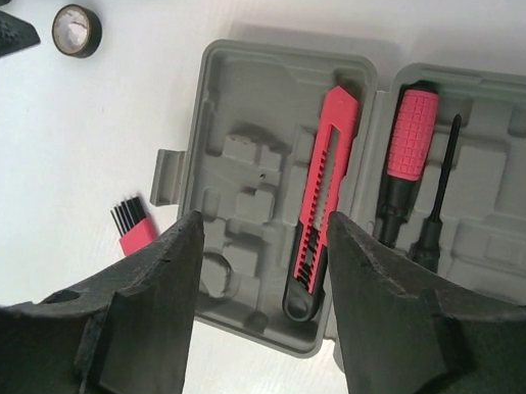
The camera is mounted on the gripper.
The way the grey case at [517, 212] must go, vertically in the frame, to land at the red-handled screwdriver at [411, 141] is up.
The sideways direction that takes the gripper away from the long red-and-black utility knife at [331, 153] is left.
Decreasing the gripper's distance from the grey case at [517, 212] requires a lateral move to the right.
